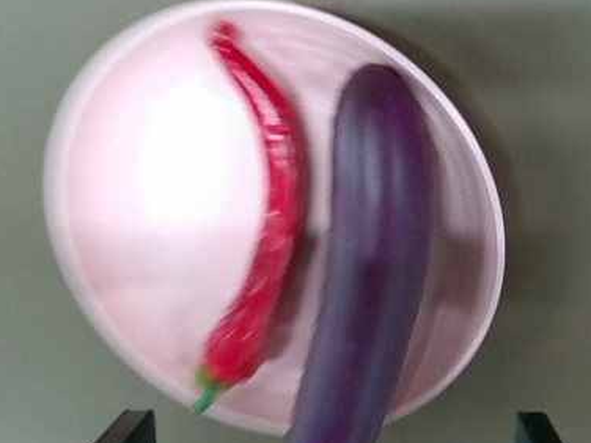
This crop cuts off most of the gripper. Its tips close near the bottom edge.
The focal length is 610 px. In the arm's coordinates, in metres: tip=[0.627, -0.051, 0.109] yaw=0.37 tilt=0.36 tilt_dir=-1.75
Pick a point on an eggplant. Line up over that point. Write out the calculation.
Eggplant: at (357, 300)
Where the gripper would land: (380, 298)
Gap right in the image ≈ -0.008 m
Gap up in the image ≈ -0.002 m
Image right, in the arm's axes = (cos(yaw), sin(yaw)) = (cos(0.37), sin(0.37)) = (0.932, 0.362)
Image up, in the arm's axes = (-sin(yaw), cos(yaw)) = (-0.362, 0.932)
Move = gap right * image right + gap up * image up = -0.008 * (0.932, 0.362) + (-0.002) * (-0.362, 0.932) = (-0.007, -0.005) m
Goal = tip + move = (0.627, -0.051) + (-0.007, -0.005) = (0.620, -0.056) m
Distance to move = sqrt((-0.007)^2 + (-0.005)^2) = 0.009 m
Lined up before the move (within 0.02 m)? 0.009 < 0.02, so yes
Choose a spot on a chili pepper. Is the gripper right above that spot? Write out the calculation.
Chili pepper: at (266, 237)
Where the gripper would land: (380, 298)
Gap right in the image ≈ -0.060 m
Gap up in the image ≈ -0.002 m
Image right, in the arm's axes = (cos(yaw), sin(yaw)) = (cos(0.37), sin(0.37)) = (0.932, 0.362)
Image up, in the arm's axes = (-sin(yaw), cos(yaw)) = (-0.362, 0.932)
Move = gap right * image right + gap up * image up = -0.060 * (0.932, 0.362) + (-0.002) * (-0.362, 0.932) = (-0.055, -0.024) m
Goal = tip + move = (0.627, -0.051) + (-0.055, -0.024) = (0.572, -0.075) m
Distance to move = sqrt((-0.055)^2 + (-0.024)^2) = 0.060 m
Lined up (within 0.02 m)? 0.060 >= 0.02, so no
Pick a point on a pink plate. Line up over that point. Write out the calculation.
Pink plate: at (120, 190)
Where the gripper would land: (380, 298)
Gap right in the image ≈ -0.130 m
Gap up in the image ≈ 0.017 m
Image right, in the arm's axes = (cos(yaw), sin(yaw)) = (cos(0.37), sin(0.37)) = (0.932, 0.362)
Image up, in the arm's axes = (-sin(yaw), cos(yaw)) = (-0.362, 0.932)
Move = gap right * image right + gap up * image up = -0.130 * (0.932, 0.362) + 0.017 * (-0.362, 0.932) = (-0.127, -0.031) m
Goal = tip + move = (0.627, -0.051) + (-0.127, -0.031) = (0.500, -0.082) m
Distance to move = sqrt((-0.127)^2 + (-0.031)^2) = 0.131 m
Lined up before the move (within 0.02 m)? 0.131 >= 0.02, so no
